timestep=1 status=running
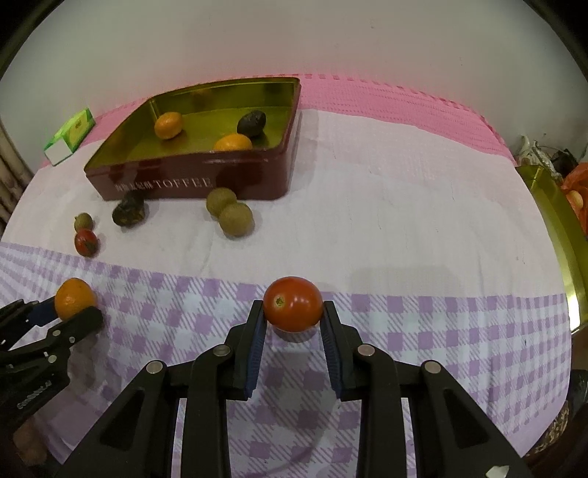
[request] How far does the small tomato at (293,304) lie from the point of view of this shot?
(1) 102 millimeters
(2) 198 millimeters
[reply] (1)
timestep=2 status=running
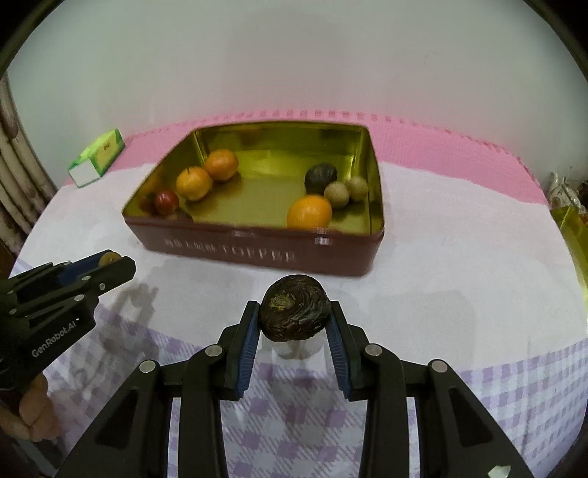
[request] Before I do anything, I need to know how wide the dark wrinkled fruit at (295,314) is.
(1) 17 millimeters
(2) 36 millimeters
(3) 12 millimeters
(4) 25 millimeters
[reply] (2)
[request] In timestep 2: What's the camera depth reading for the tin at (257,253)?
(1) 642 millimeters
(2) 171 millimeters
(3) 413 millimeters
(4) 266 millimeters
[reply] (2)
